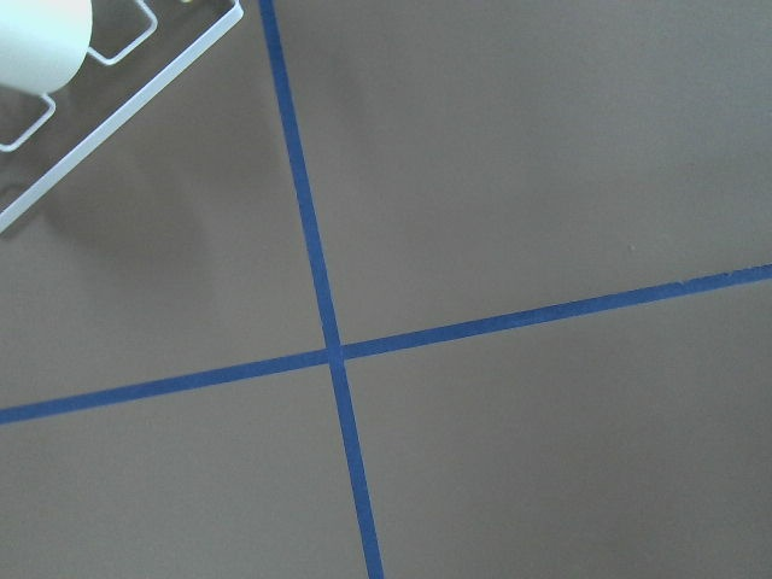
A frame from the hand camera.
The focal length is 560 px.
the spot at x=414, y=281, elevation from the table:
0 millimetres
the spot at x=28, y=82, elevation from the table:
85 millimetres
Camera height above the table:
368 millimetres
